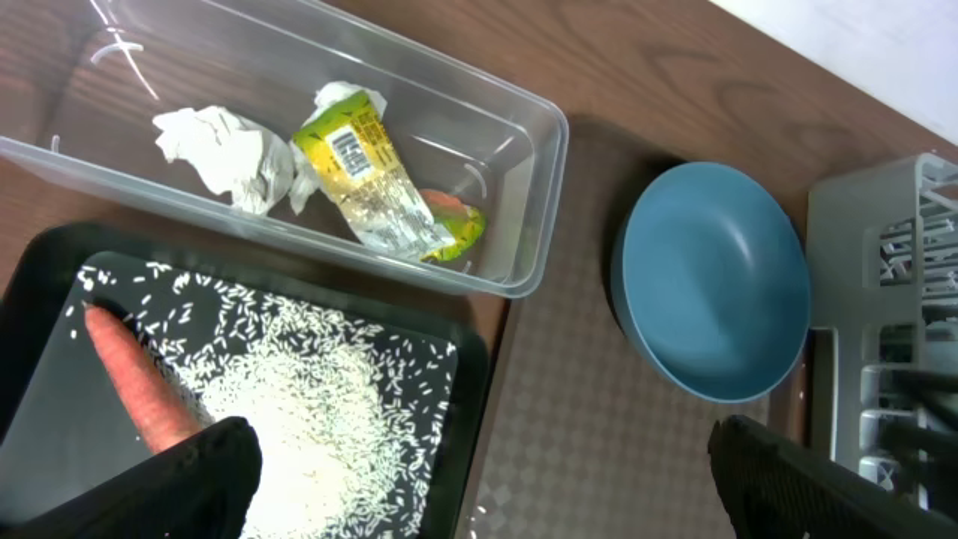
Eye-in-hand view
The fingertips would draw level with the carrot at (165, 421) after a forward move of 0.142 metres.
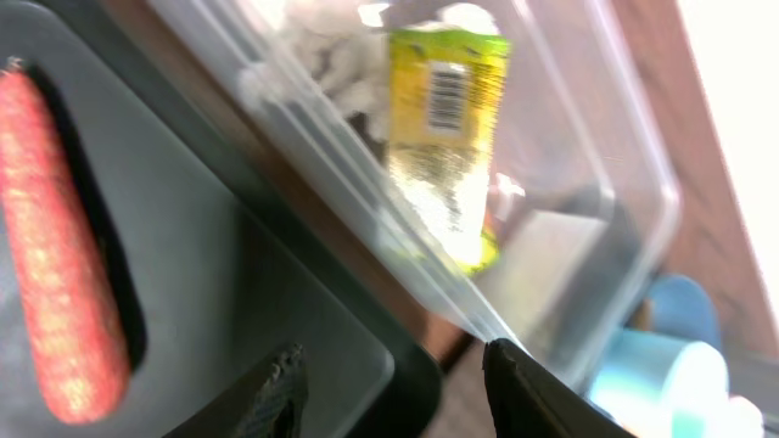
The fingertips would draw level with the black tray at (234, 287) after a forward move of 0.086 metres.
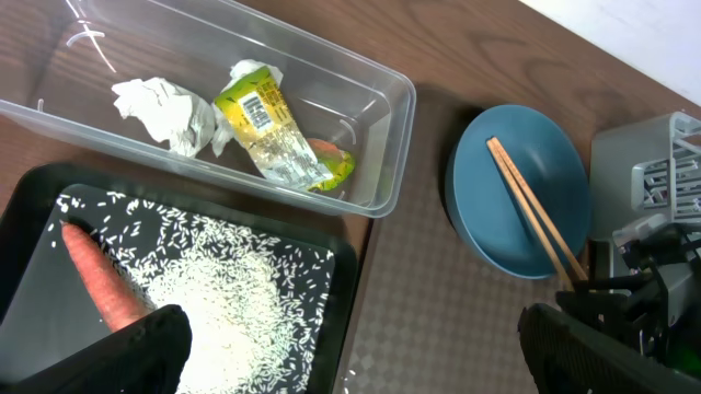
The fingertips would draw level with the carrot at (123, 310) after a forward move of 0.142 metres.
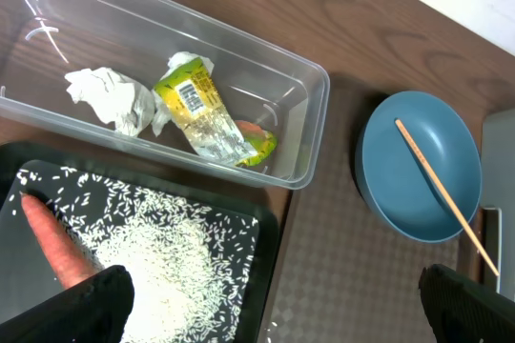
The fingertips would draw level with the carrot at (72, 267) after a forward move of 0.143 metres.
